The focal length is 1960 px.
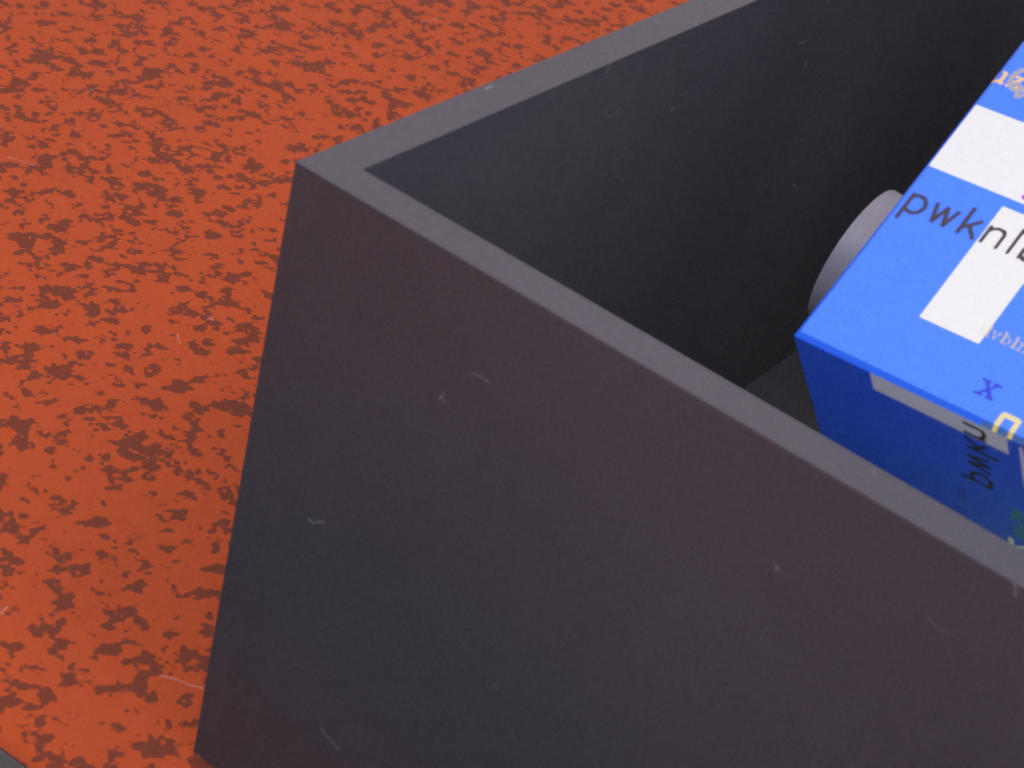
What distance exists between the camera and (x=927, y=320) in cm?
29.8

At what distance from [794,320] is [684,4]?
14.1 centimetres

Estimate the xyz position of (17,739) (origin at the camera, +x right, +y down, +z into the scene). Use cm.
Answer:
(-8.6, 6.1, 33.8)

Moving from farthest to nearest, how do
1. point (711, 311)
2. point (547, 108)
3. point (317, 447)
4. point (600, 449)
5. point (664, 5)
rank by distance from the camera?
point (664, 5), point (711, 311), point (547, 108), point (317, 447), point (600, 449)

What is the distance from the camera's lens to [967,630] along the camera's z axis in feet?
0.783

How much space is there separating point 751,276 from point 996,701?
0.682 ft

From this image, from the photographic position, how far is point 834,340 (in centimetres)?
30.0

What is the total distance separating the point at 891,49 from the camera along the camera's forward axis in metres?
0.439

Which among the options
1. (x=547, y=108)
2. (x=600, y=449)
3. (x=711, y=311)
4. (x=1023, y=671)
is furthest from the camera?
(x=711, y=311)

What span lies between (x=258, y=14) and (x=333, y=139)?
7.5 cm

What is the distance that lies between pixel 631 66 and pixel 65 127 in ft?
0.736

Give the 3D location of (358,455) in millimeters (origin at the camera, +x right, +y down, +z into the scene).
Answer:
(-23, 11, 292)

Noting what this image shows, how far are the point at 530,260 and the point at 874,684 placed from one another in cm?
11.7

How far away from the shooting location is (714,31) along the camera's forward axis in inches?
14.00

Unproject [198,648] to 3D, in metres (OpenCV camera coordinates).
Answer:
(-0.059, 0.049, 0.366)

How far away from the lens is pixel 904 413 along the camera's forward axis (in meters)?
0.300

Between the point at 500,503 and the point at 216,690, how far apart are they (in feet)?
0.270

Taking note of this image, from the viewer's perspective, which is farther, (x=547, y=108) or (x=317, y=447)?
(x=547, y=108)

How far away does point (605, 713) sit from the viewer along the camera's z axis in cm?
28.1

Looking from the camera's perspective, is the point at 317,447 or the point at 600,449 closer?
the point at 600,449

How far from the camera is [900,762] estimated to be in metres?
0.252

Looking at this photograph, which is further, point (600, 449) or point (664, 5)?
point (664, 5)

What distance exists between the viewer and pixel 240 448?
0.417m
